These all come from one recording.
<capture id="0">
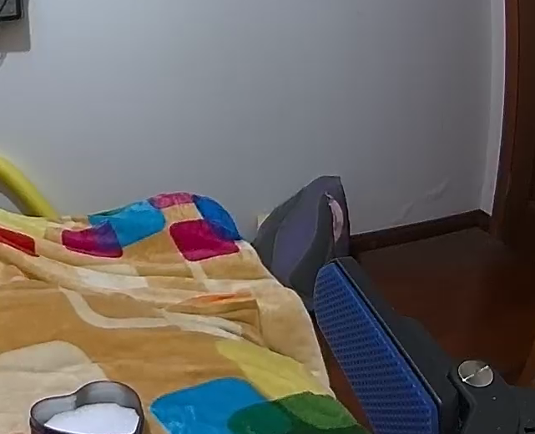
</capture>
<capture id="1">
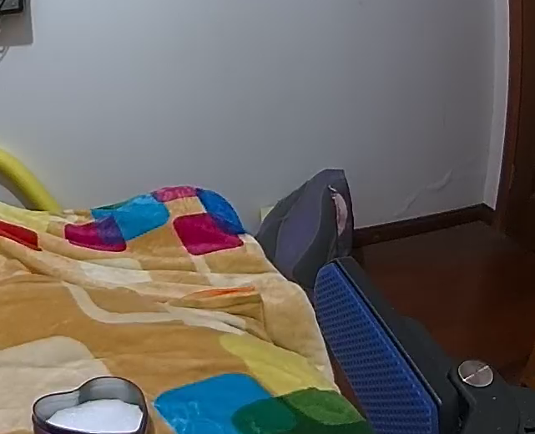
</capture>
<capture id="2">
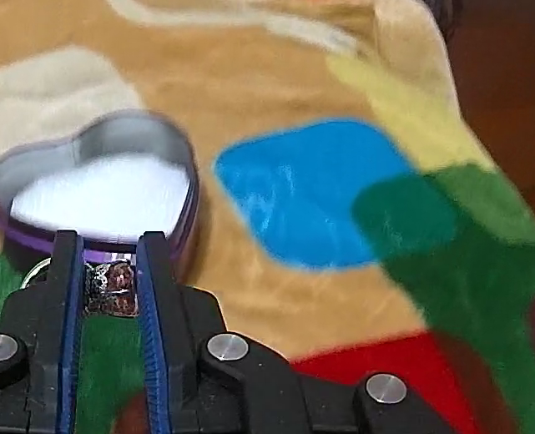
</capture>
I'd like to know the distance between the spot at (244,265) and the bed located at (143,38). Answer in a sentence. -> Going straight from the spot at (244,265) to the bed located at (143,38) covers 0.20 meters.
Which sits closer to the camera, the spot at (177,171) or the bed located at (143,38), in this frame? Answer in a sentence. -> Between the bed located at (143,38) and the spot at (177,171), the nearer to the camera turns out to be the spot at (177,171).
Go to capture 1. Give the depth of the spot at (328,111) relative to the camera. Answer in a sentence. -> The distance between the camera and the spot at (328,111) comes out to 1.84 meters.
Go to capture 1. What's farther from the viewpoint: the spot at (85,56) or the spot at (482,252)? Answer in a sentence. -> Of the pair the spot at (85,56) and the spot at (482,252), the one farther out is the spot at (482,252).
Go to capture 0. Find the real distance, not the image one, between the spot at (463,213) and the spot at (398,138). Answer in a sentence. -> The estimated distance from the spot at (398,138) to the spot at (463,213) is 0.58 meters.
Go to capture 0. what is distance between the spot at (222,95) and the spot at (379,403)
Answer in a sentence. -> As the crow flies, the spot at (222,95) to the spot at (379,403) is 1.66 meters.
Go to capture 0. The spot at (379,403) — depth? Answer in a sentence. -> Measured from the camera, the spot at (379,403) is 0.10 meters away.
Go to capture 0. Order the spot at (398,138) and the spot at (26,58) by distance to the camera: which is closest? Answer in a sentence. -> Between the spot at (398,138) and the spot at (26,58), the one that comes first in depth is the spot at (26,58).
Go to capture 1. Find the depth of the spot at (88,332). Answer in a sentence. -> The distance from the camera to the spot at (88,332) is 0.55 meters.
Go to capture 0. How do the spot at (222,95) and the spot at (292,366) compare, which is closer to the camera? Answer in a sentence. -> Measured from the camera, the closer of the spot at (222,95) and the spot at (292,366) is the spot at (292,366).
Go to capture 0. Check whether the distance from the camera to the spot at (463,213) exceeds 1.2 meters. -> yes
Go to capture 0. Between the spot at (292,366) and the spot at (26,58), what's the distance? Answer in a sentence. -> The straight-line distance between the spot at (292,366) and the spot at (26,58) is 1.33 meters.
